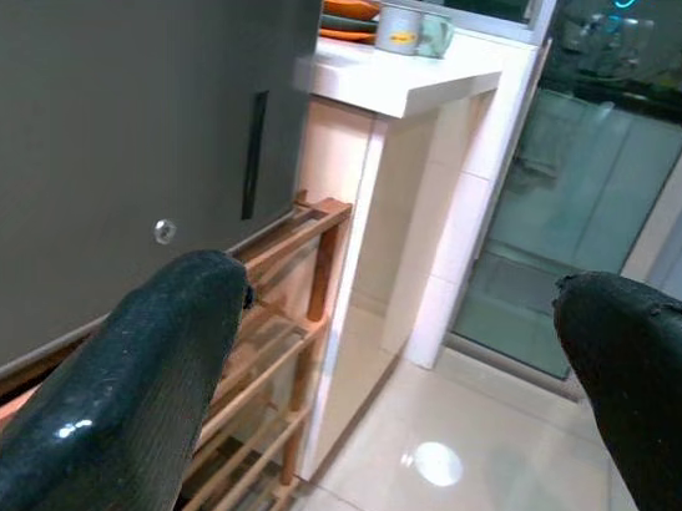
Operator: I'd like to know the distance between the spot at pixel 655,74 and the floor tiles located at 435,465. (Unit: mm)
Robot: 934mm.
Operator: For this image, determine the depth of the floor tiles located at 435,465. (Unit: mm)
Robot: 1079mm.
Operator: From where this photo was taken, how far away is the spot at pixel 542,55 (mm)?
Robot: 1005mm.
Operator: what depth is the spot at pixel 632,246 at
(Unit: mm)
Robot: 1139mm.
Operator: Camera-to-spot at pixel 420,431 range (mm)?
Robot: 1150mm.
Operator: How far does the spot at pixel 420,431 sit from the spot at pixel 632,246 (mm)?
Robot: 647mm.
